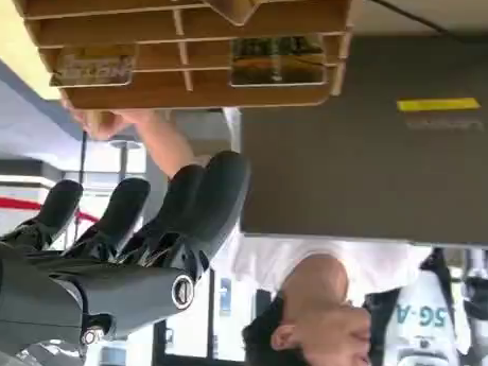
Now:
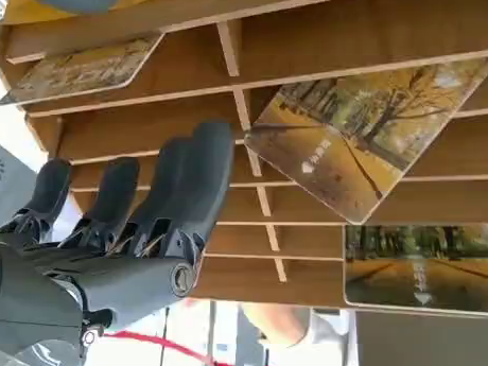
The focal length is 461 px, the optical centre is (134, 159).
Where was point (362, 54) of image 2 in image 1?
out of view
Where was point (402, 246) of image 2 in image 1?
[267, 50]
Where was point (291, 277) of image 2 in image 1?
[195, 85]
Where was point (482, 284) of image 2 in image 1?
[311, 67]
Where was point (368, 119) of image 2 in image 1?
out of view
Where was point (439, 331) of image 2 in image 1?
[295, 135]
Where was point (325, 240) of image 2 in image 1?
[219, 50]
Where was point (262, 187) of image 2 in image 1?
[177, 9]
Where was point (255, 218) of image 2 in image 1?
[170, 36]
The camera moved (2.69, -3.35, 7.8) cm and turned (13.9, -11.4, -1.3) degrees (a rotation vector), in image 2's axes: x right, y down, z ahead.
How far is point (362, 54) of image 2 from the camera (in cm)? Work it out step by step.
Match in image 1: out of view, so can't triangulate
Depth ≈ 15.3 cm
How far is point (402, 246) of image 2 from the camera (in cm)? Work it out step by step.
Match in image 1: (267, 50)
Lens distortion: small
Without the rotation = (267, 50) rotated by (-13.9, 11.4, 1.3) degrees = (370, 164)
Parallax in y = 164 - 246 = -82 px
Pixels from centre = 164 - 159 = 5 px
Depth = (focal length * move down - pixels from centre * move ahead) / parallax = (461 * (-3.35) - 5 * 7.8) / (-82) = (-1544.35 - 39) / (-82) = -1583.35 / (-82) = 19.3 cm
